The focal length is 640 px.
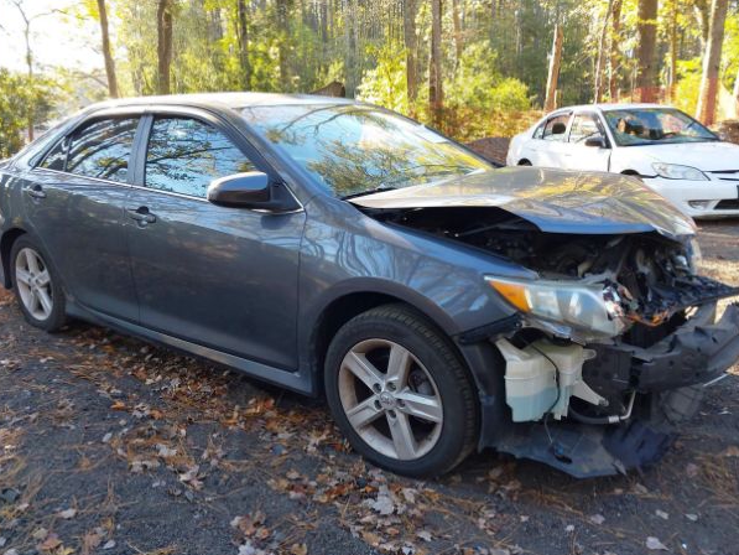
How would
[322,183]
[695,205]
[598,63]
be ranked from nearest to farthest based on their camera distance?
[322,183] < [695,205] < [598,63]

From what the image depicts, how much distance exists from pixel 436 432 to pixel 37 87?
73.8ft

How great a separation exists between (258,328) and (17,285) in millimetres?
2617

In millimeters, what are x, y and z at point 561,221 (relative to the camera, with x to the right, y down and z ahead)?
(783, -230, 2612)

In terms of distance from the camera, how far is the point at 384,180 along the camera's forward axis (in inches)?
133

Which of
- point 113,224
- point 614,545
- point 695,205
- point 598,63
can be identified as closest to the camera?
point 614,545

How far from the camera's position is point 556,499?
2742 mm

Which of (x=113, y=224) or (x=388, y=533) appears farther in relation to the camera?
(x=113, y=224)

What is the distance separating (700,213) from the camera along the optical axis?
7717 millimetres

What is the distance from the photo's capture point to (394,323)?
2.73m

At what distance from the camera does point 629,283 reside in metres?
2.87

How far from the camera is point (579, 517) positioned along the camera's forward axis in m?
2.63

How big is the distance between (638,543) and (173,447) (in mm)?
2145

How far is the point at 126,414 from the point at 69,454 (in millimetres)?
428

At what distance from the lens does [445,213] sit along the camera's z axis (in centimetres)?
295

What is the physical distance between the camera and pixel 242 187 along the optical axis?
2.98 meters

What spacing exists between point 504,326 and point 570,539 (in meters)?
0.87

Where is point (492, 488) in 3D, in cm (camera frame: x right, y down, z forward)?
(54, 93, 283)

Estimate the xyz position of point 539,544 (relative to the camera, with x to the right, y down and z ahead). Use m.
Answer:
(0.66, 1.03, 2.48)

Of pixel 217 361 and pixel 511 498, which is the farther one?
pixel 217 361

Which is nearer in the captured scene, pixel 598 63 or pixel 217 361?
pixel 217 361

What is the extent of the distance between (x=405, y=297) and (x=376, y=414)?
1.96 feet

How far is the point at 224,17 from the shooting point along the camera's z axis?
29.0 m
